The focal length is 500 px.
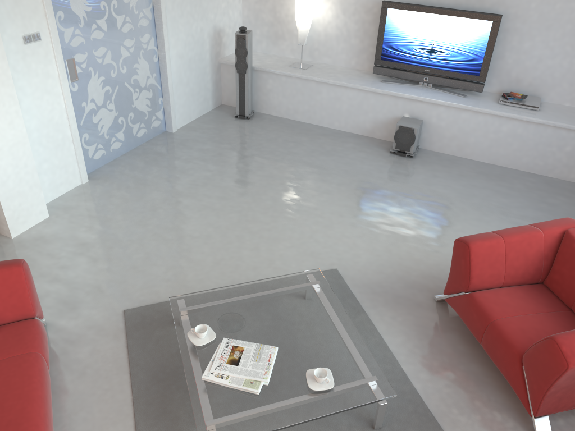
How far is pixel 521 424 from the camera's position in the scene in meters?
2.98

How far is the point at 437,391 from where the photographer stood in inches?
124

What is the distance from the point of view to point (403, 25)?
5.93m

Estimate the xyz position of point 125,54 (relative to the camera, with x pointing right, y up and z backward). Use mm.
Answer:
(-1741, 1729, -5351)

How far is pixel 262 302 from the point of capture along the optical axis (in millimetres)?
3349

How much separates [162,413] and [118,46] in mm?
3873

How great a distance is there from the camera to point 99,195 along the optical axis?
4974mm

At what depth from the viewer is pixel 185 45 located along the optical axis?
6.09 metres

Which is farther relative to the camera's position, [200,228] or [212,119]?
[212,119]

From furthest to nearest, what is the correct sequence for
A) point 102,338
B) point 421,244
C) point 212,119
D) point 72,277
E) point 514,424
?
point 212,119 → point 421,244 → point 72,277 → point 102,338 → point 514,424

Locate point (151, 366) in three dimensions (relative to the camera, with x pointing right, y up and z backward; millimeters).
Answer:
(-882, -976, -3224)

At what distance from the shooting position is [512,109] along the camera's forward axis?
5.63 m

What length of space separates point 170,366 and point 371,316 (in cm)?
148

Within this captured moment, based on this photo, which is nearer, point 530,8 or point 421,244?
point 421,244

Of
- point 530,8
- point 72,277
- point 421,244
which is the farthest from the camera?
point 530,8

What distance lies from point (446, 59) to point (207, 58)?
3022 mm

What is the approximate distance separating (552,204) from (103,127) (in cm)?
480

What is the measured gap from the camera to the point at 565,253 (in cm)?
338

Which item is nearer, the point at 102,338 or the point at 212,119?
the point at 102,338

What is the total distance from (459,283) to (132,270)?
98.9 inches

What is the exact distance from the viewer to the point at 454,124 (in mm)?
5871

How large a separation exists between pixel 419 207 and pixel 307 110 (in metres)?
2.35

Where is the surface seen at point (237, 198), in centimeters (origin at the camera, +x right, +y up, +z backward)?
(-50, 17, -503)
